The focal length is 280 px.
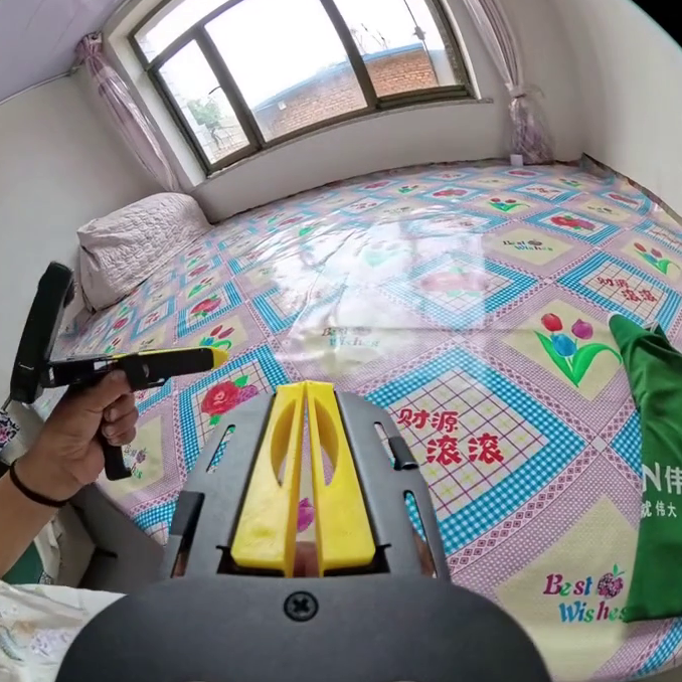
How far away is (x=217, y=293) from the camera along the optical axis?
1109 millimetres

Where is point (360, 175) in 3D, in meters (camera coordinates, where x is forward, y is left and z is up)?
(2.096, -0.177, 1.320)

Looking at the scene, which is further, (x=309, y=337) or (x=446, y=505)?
(x=309, y=337)

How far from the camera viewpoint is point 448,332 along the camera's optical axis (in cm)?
54.9

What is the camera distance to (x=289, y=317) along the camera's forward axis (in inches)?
30.39

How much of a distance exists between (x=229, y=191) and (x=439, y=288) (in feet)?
8.079

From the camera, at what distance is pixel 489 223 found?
34.95 inches

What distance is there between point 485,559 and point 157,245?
2.792 metres

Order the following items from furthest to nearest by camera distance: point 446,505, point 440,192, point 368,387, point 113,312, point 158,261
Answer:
point 158,261
point 113,312
point 440,192
point 368,387
point 446,505

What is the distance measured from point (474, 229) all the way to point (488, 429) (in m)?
0.740

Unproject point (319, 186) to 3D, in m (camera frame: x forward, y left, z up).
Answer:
(2.249, 0.155, 1.313)

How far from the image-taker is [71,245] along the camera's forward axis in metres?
1.875

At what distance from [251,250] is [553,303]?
1317mm

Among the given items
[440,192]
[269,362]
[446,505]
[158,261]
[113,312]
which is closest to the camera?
[446,505]

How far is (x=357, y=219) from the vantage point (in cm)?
124.5

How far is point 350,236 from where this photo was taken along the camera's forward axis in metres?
1.104

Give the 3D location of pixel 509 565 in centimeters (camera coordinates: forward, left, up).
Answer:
(22.9, -21.0, -24.8)

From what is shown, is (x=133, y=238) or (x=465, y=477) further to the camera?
(x=133, y=238)

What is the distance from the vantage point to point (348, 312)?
0.702 meters

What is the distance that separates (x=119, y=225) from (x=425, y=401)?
2635mm

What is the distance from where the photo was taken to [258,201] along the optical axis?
7.903 ft

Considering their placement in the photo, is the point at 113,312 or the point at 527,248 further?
the point at 113,312

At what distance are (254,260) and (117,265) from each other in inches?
60.29
